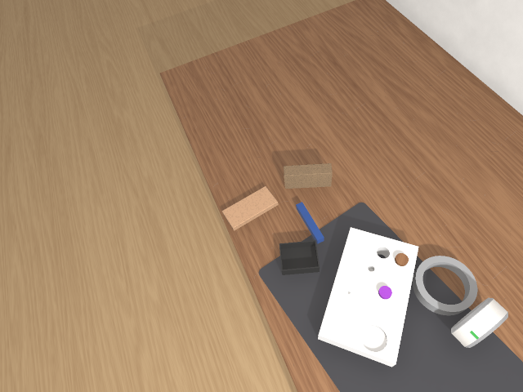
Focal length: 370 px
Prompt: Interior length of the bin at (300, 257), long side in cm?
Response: 6.6

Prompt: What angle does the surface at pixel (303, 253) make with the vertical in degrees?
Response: 90

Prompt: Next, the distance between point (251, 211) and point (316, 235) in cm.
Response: 14.6

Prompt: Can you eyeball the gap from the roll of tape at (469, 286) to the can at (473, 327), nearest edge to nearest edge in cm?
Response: 0.7

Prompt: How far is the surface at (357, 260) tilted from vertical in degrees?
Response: 90

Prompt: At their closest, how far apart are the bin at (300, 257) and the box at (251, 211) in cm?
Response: 8.7

